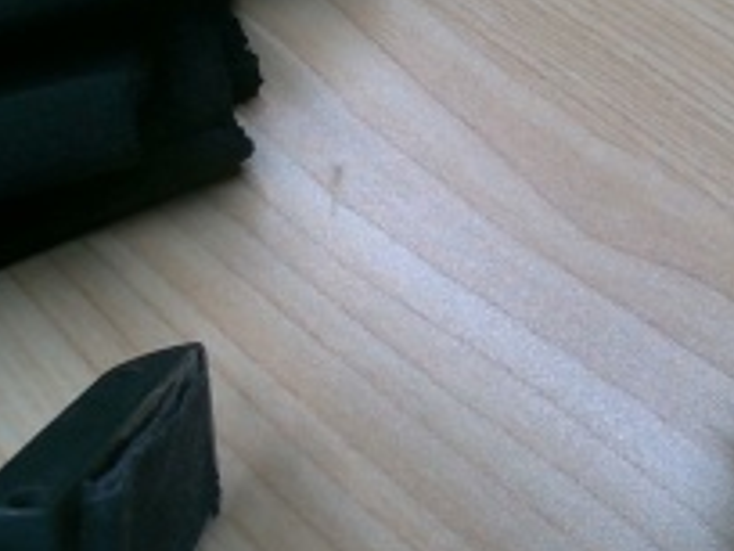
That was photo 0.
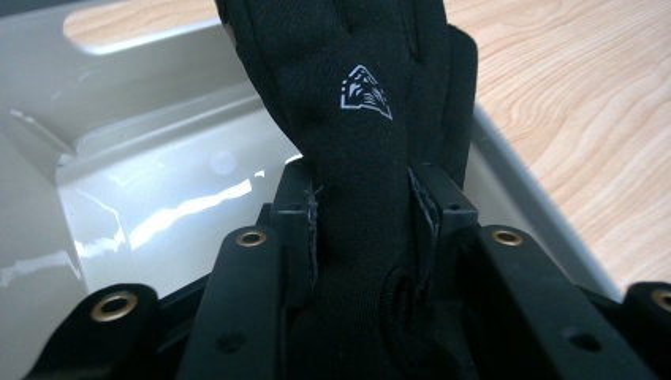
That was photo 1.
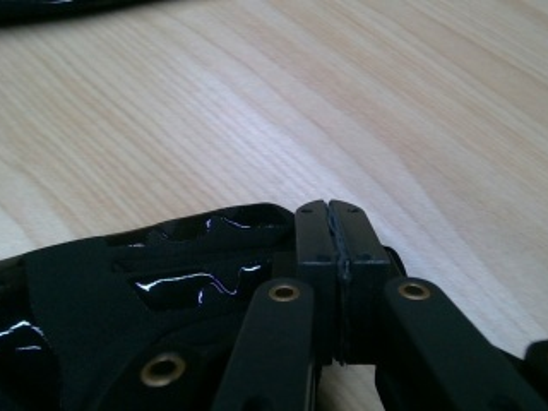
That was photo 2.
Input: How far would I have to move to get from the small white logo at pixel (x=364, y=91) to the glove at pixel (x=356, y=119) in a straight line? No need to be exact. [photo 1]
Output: 1 centimetre
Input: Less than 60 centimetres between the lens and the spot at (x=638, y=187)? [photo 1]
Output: yes
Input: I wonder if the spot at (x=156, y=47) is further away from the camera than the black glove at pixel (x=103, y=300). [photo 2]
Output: yes
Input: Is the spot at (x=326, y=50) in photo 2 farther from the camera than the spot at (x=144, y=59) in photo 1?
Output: no
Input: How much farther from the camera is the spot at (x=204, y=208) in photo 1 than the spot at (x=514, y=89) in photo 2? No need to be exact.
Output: 6 centimetres
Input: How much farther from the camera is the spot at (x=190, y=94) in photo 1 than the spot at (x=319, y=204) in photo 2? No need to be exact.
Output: 12 centimetres
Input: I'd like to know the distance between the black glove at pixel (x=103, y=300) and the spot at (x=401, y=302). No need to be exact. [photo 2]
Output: 6 centimetres
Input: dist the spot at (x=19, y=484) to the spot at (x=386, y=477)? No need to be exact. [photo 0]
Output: 5 centimetres
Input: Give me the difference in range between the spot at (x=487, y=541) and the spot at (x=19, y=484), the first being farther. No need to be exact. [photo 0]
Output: 3 centimetres
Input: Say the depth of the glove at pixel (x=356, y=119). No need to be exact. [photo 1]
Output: 9 centimetres
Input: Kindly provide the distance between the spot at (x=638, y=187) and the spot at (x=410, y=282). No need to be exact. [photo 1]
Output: 27 centimetres
